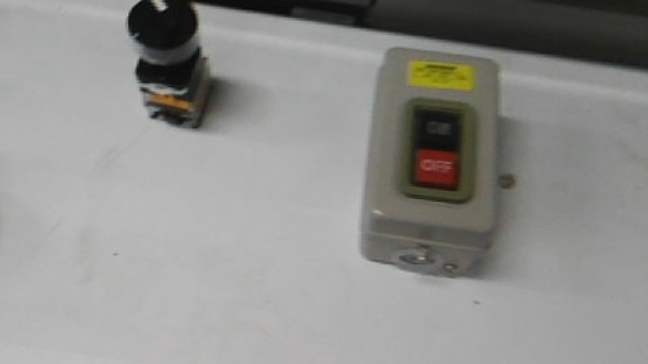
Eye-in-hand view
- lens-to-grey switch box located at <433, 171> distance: 30.7 cm
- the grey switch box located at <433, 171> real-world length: 11.0 cm
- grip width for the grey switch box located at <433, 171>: 5.8 cm
